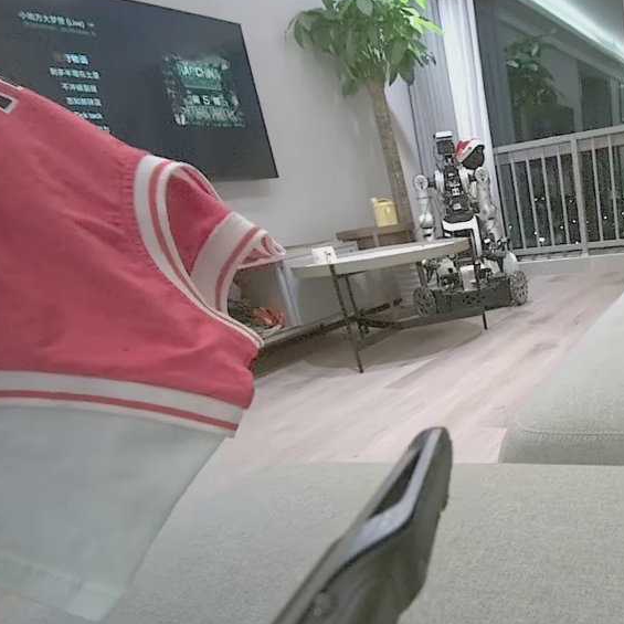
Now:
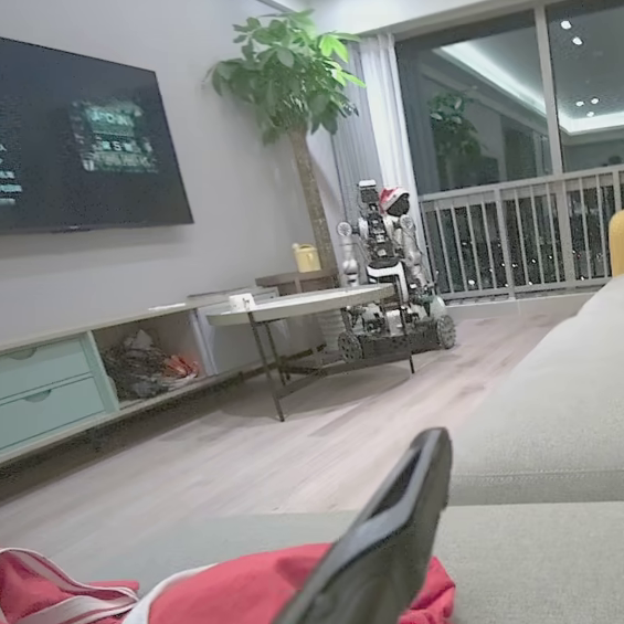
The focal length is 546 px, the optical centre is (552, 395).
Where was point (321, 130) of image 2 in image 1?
[399, 81]
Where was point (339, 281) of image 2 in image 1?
[415, 235]
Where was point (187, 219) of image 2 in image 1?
[272, 173]
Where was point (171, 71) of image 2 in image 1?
[255, 23]
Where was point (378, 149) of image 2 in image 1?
[454, 100]
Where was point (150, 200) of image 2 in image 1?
[238, 154]
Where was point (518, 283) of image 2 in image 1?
[592, 238]
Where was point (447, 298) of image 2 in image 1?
[520, 254]
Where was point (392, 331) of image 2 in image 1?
[466, 287]
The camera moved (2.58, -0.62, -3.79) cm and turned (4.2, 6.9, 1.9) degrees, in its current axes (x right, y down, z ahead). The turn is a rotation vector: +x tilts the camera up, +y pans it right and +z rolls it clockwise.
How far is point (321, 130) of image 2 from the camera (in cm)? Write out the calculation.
In image 1: (399, 81)
Lens distortion: small
Without the rotation = (399, 81) rotated by (-4.2, -6.9, -1.9) degrees = (323, 127)
Parallax in y = 127 - 130 = -3 px, too small to triangulate
Estimated depth ~ 370.2 cm
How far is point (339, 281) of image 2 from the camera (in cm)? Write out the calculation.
In image 1: (415, 235)
Lens distortion: small
Without the rotation = (415, 235) rotated by (-4.2, -6.9, -1.9) degrees = (341, 278)
Parallax in y = 278 - 281 = -3 px, too small to triangulate
Estimated depth ~ 344.4 cm
